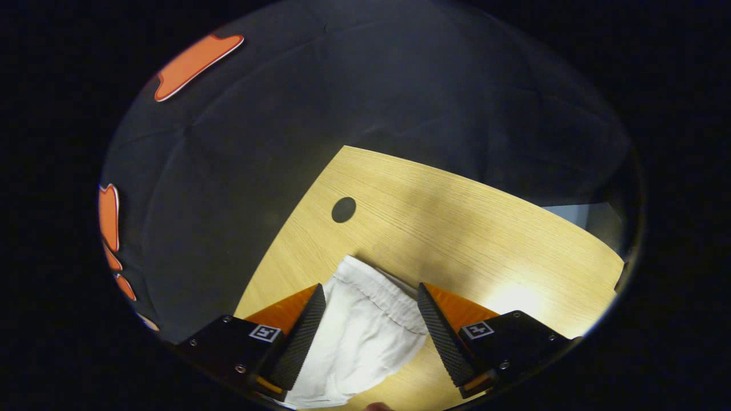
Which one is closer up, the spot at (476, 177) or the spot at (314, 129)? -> The spot at (314, 129).
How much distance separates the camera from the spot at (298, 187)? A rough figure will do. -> 16 in.
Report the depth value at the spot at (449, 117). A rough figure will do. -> 16 in.
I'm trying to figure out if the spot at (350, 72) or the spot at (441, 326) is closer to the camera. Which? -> The spot at (441, 326).
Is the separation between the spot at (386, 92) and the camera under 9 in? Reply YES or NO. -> NO.
